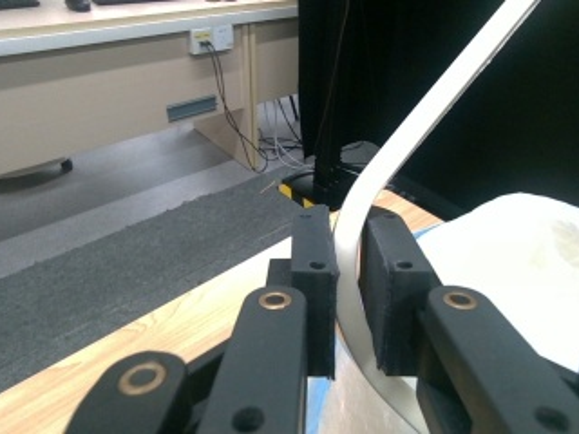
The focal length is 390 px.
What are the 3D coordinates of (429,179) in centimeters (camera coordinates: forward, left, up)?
(150.9, -54.6, 14.4)

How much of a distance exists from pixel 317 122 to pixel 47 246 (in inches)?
43.41

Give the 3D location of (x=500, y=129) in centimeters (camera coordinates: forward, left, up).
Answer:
(119.7, -65.9, 27.4)

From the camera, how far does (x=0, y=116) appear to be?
1.169 m

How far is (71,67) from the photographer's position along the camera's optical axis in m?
1.210

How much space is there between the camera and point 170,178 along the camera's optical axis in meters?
1.807

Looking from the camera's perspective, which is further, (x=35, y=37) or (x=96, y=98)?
(x=96, y=98)

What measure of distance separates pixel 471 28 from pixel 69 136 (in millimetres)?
1320

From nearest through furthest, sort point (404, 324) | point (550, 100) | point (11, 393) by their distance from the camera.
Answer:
point (404, 324) < point (11, 393) < point (550, 100)

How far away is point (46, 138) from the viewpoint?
1274mm

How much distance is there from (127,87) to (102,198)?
54.1 cm

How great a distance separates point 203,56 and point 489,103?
99.9 centimetres

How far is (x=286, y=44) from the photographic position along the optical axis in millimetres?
1633

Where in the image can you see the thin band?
(355, 225)

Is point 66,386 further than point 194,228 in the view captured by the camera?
No

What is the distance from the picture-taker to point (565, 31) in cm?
96.5

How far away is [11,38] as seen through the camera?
1077mm

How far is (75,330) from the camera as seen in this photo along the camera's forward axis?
1175mm
